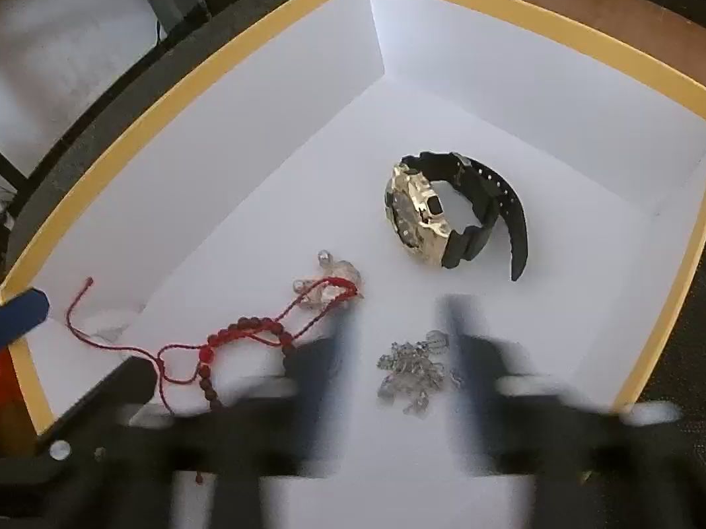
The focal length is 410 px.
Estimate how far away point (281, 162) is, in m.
0.282
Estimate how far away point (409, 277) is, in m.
0.230
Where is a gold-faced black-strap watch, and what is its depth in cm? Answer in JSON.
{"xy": [413, 206], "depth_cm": 20.5}
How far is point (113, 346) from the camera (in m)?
0.216
